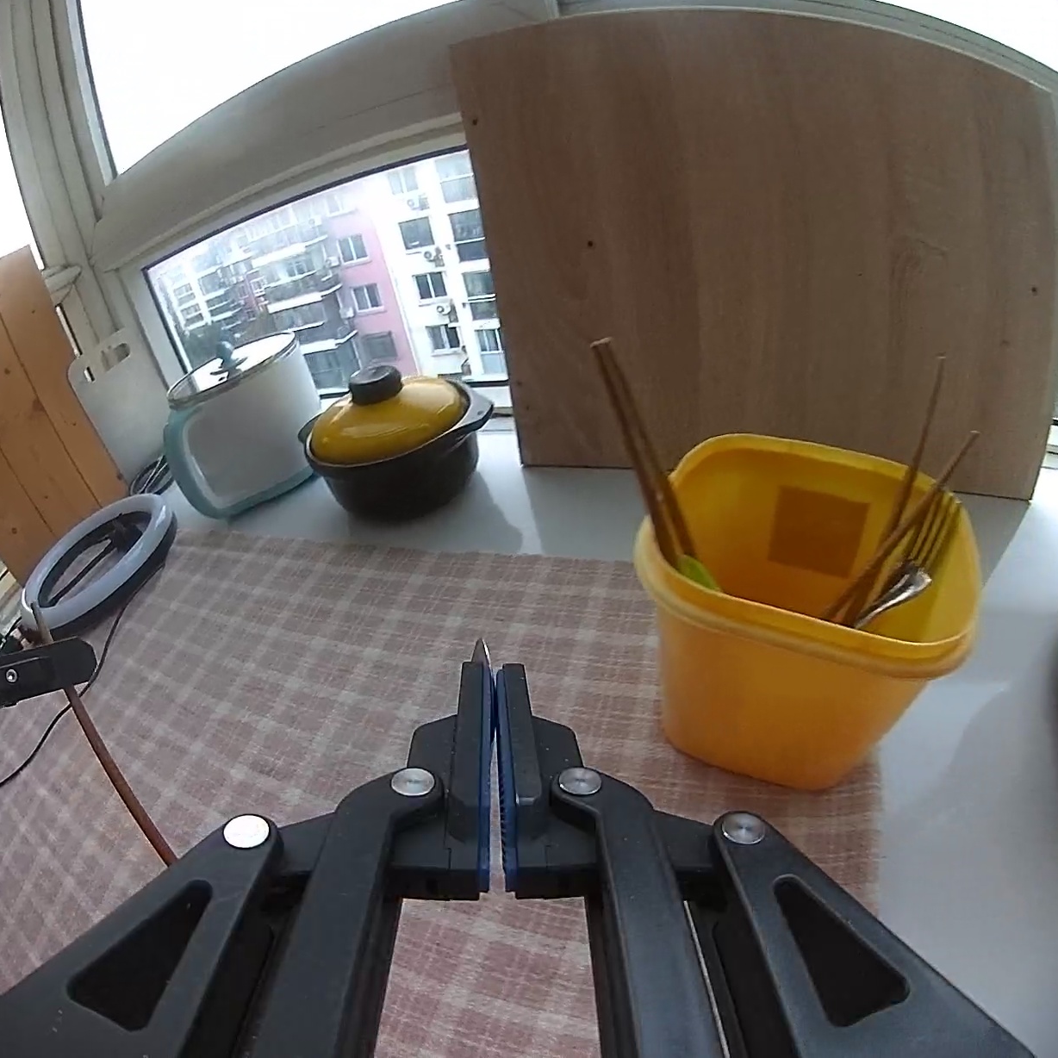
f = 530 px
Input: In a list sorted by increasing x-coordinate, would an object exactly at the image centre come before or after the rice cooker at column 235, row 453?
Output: After
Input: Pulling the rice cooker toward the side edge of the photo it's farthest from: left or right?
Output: Right
